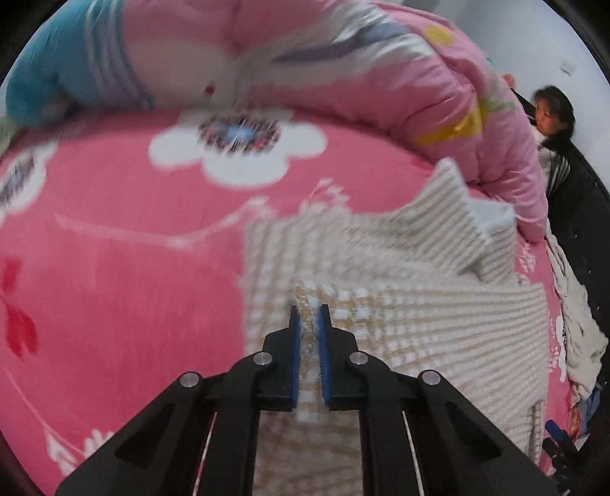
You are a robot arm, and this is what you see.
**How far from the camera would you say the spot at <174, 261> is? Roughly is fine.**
16 cm

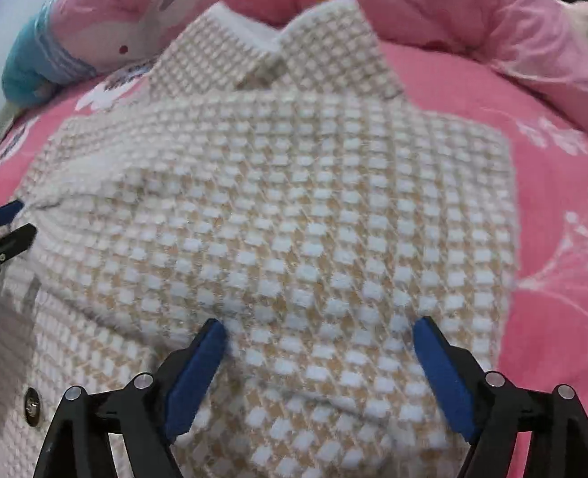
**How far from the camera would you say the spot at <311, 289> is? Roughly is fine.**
11 cm

